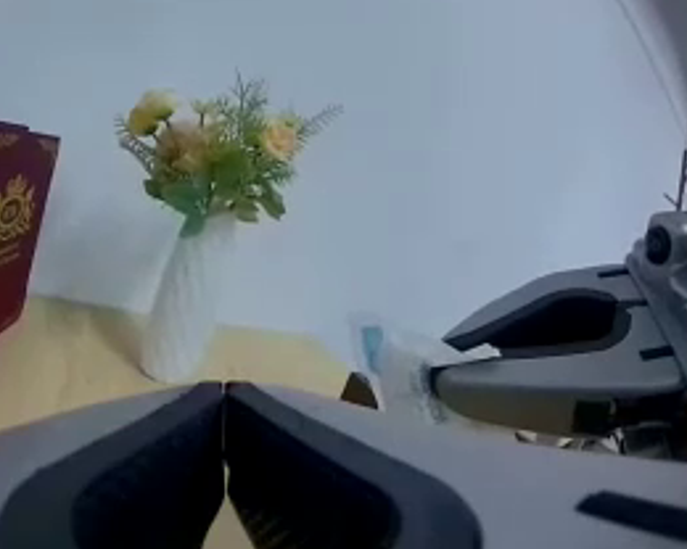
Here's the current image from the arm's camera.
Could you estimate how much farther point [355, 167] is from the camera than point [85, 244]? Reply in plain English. Taking point [85, 244] as the reference, point [355, 167] is farther away by 24.4 cm.
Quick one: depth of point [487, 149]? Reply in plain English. The scene depth at point [487, 149] is 93.7 cm.
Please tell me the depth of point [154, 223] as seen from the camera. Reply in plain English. The depth of point [154, 223] is 51.3 cm.
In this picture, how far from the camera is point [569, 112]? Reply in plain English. From the viewpoint of this photo, point [569, 112] is 118.8 cm away.
